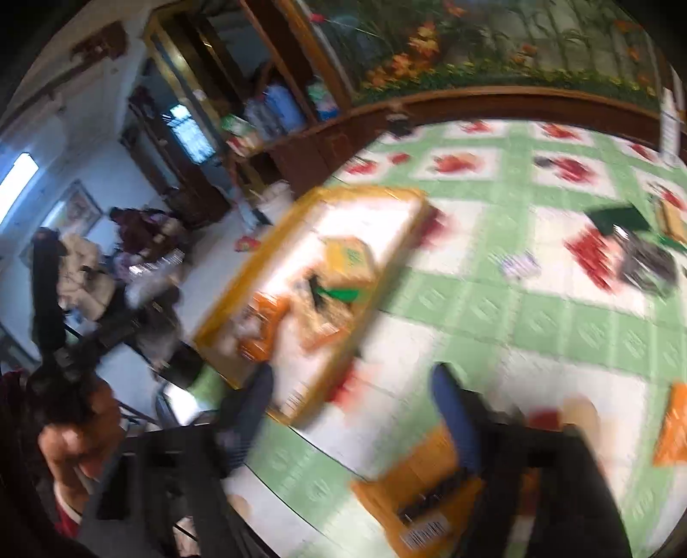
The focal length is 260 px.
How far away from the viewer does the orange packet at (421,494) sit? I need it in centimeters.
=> 12.8 cm.
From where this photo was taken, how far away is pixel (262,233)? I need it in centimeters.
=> 238.0 cm.
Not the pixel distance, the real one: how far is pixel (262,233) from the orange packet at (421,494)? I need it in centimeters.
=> 252.1 cm.
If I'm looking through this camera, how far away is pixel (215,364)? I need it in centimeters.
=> 25.3 cm.
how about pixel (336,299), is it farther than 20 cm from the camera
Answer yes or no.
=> Yes.
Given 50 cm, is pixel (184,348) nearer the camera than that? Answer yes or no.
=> Yes.
